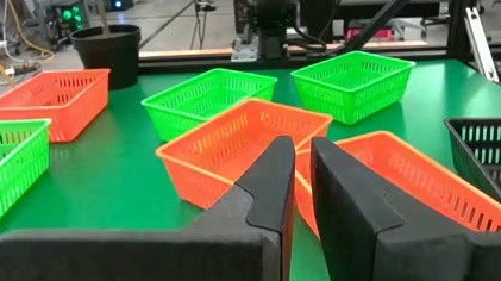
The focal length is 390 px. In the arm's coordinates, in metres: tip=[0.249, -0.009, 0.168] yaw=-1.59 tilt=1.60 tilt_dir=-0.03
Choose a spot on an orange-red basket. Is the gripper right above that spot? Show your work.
Orange-red basket: at (207, 157)
Where the gripper would land: below the image
Offset right in the image ≈ -0.078 m
Offset up in the image ≈ 0.286 m
Image right, in the arm's axes = (cos(yaw), sin(yaw)) = (cos(-1.59), sin(-1.59)) = (-0.019, -1.000)
Image up, in the arm's axes = (-sin(yaw), cos(yaw)) = (1.000, -0.019)
Move = offset right × image right + offset up × image up = -0.078 × (-0.019, -1.000) + 0.286 × (1.000, -0.019) = (0.287, 0.073) m
Goal = tip + move = (0.249, -0.009) + (0.287, 0.073) = (0.536, 0.064) m
Distance to move = √(0.287² + 0.073²) = 0.296 m
Lined up (within 0.02 m)? 0.296 ≥ 0.02, so no
